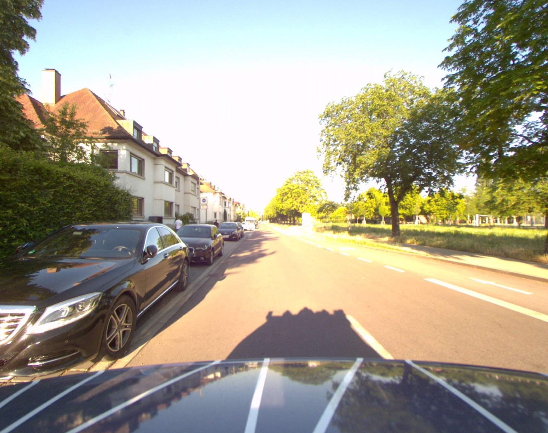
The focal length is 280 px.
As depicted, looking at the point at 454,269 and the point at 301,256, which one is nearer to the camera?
the point at 454,269

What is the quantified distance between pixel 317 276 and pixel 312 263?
2584mm

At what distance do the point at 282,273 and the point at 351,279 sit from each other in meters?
2.20

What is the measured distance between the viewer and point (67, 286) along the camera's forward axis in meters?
2.96

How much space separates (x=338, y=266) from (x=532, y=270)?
5286 mm

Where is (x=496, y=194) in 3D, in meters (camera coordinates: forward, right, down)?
(33.89, 26.69, -2.61)

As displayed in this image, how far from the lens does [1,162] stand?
5939 millimetres

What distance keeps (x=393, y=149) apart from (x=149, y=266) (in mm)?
16190

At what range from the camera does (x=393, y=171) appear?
18241 millimetres

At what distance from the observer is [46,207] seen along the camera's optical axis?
7.22 metres

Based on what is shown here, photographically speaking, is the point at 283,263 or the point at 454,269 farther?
the point at 283,263

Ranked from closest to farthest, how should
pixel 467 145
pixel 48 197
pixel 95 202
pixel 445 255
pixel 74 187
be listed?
pixel 48 197 < pixel 74 187 < pixel 95 202 < pixel 467 145 < pixel 445 255

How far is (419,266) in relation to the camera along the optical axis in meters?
9.32

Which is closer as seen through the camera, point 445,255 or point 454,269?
point 454,269

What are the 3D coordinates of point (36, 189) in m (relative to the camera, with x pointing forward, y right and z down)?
(7.07, -6.24, -0.71)

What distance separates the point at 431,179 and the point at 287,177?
1648 inches

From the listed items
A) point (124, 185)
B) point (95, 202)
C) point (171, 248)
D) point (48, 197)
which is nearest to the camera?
point (171, 248)

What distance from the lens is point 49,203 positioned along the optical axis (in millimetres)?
7283

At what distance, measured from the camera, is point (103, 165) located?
1320cm

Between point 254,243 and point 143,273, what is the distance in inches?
626

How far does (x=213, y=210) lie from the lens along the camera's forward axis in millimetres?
51134

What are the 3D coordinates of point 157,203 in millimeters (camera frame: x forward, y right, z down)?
(23098, -9944, -1122)

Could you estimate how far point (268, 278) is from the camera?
314 inches
